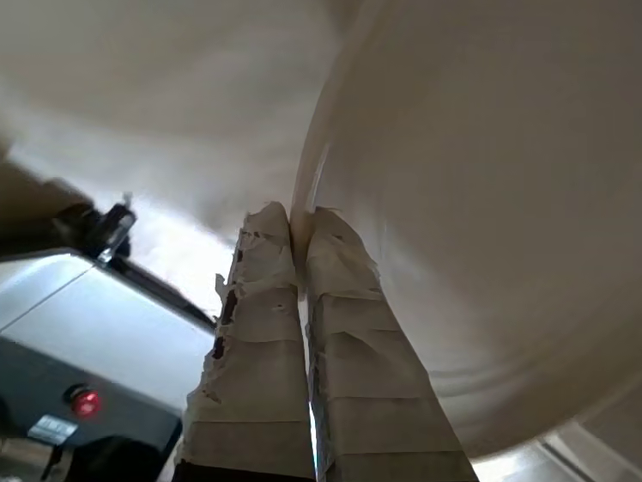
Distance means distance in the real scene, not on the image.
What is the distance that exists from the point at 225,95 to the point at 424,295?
0.375 ft

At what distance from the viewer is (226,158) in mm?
265

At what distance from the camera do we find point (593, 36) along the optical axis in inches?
6.98

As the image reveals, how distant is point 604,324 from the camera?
0.698ft

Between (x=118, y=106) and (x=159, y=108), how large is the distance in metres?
0.023

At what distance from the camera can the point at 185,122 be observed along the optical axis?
24.9 centimetres

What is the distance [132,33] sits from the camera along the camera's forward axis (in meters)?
0.214

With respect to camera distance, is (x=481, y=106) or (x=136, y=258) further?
(x=136, y=258)

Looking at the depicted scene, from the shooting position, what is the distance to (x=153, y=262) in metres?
0.547

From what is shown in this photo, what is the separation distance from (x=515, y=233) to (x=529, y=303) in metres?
0.028

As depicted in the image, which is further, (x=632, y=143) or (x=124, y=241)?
(x=124, y=241)

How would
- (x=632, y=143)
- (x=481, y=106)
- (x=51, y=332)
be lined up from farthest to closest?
1. (x=51, y=332)
2. (x=632, y=143)
3. (x=481, y=106)

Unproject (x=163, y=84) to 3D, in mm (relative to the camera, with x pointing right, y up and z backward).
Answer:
(-67, 66, -232)

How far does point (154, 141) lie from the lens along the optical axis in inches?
10.50

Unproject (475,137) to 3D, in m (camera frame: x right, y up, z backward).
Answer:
(0.046, 0.031, -0.178)

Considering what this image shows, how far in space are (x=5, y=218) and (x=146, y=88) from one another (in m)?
0.474

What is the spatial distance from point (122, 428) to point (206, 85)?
17.12 inches

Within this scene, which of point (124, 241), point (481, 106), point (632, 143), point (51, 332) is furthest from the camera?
point (124, 241)

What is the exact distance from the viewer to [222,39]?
204 millimetres

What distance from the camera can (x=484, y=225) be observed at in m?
0.195

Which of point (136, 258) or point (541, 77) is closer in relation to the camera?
point (541, 77)

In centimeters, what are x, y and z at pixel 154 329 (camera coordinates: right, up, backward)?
(-15.6, -8.2, -50.4)

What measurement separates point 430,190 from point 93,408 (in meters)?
0.442
